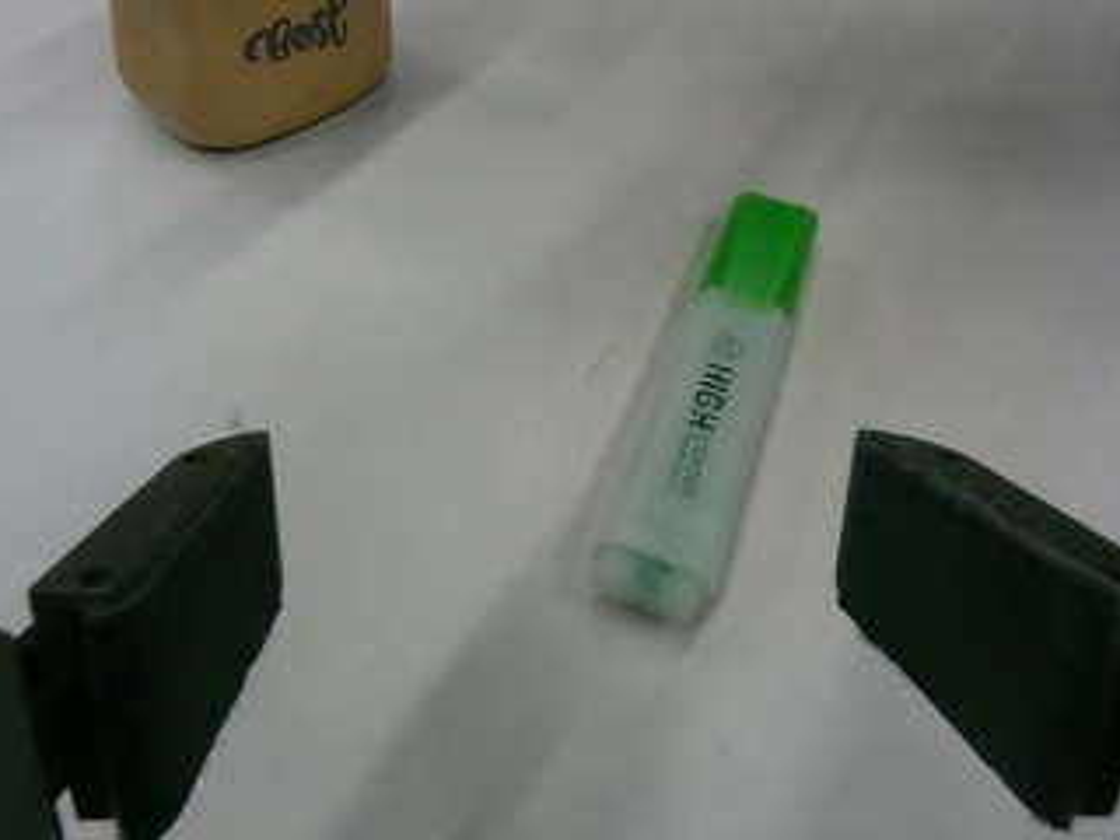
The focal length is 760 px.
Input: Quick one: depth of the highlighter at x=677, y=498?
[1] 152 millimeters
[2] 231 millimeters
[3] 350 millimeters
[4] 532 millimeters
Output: 1
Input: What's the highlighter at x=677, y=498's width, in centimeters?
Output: 2.4 centimeters.
